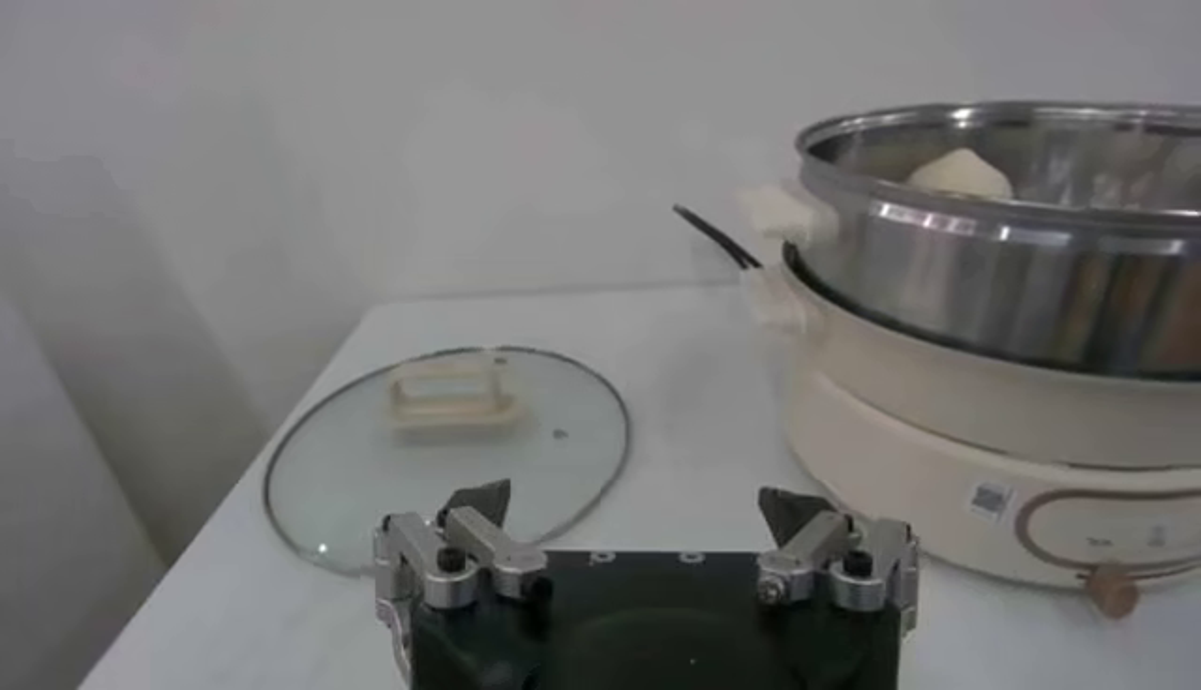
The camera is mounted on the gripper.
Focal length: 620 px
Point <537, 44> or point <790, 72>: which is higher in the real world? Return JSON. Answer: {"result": "point <537, 44>"}
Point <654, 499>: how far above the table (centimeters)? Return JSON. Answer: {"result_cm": 0.0}
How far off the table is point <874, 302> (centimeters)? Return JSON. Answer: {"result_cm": 15.5}
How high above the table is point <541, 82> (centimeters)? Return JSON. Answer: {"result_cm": 22.8}
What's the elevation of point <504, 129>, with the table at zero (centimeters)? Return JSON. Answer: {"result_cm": 18.6}
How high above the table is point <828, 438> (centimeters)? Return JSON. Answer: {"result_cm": 5.2}
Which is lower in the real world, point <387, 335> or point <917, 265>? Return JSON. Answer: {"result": "point <387, 335>"}
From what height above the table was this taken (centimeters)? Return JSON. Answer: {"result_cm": 30.9}
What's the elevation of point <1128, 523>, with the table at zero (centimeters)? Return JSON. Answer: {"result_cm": 6.4}
